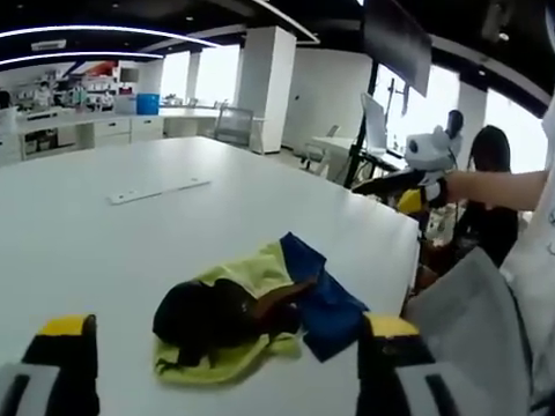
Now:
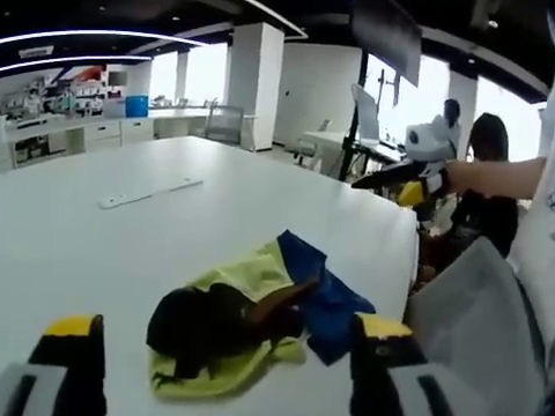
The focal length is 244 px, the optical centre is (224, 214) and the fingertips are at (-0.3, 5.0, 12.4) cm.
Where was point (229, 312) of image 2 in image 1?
[232, 307]
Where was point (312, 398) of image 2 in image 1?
[306, 391]
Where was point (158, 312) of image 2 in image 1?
[165, 303]
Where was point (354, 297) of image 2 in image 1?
[350, 299]
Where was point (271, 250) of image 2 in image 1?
[273, 250]
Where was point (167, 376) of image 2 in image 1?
[170, 363]
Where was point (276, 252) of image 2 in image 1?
[278, 253]
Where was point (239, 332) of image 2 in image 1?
[241, 326]
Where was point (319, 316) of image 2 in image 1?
[316, 314]
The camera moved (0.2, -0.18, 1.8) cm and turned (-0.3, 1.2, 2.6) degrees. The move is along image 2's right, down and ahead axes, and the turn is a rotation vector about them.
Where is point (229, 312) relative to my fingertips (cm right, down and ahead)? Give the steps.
Same point in image 1: (232, 307)
Lens distortion: small
Without the rotation = (232, 307) rotated by (0.3, -1.2, -2.6) degrees = (231, 305)
Shift in y = 305 - 312 = -7 px, too small to triangulate
Depth by eye ~ 21.9 cm
Right of the camera ~ 0.5 cm
Down from the camera ~ 9.4 cm
Offset = (right, down, depth) - fingertips = (0.5, 9.4, 21.9) - (-0.3, 5.0, 12.4) = (0.8, 4.4, 9.5) cm
Between the fingers? no
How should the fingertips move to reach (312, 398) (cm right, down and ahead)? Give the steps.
Same point in image 1: (306, 391)
Lens distortion: too large to triangulate
Depth by eye ~ 17.9 cm
Right of the camera ~ 8.8 cm
Down from the camera ~ 18.2 cm
Offset = (right, down, depth) - fingertips = (8.8, 18.2, 17.9) - (-0.3, 5.0, 12.4) = (9.1, 13.2, 5.5) cm
Between the fingers? no
